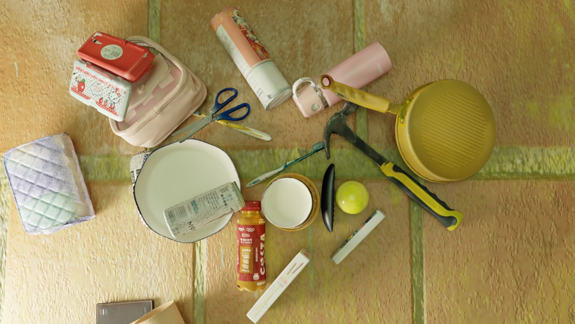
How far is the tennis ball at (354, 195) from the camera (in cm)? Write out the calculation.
Edges: (335, 197), (369, 197)
Real span across the view ≈ 6.6 cm
Apparent span = 369 − 335 = 34 px
Focal length ≈ 410 px
Depth = focal length × real span / apparent span = 410 × 6.6 / 34 = 79.6 cm
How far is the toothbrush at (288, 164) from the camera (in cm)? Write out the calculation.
Edges: (245, 187), (324, 143)
Real span across the view ≈ 18.5 cm
Apparent span = √((324 − 245)² + (187 − 143)²) = 90 px
Depth = focal length × real span / apparent span = 410 × 18.5 / 90 = 84.3 cm
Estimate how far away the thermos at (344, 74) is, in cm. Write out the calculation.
Edges: (295, 102), (389, 55)
Real span across the view ≈ 20.8 cm
Apparent span = √((389 − 295)² + (102 − 55)²) = 105 px
Depth = focal length × real span / apparent span = 410 × 20.8 / 105 = 81.2 cm
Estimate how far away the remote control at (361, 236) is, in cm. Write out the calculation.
Edges: (382, 212), (333, 261)
Real span across the view ≈ 13.6 cm
Apparent span = √((382 − 333)² + (261 − 212)²) = 69 px
Depth = focal length × real span / apparent span = 410 × 13.6 / 69 = 80.8 cm
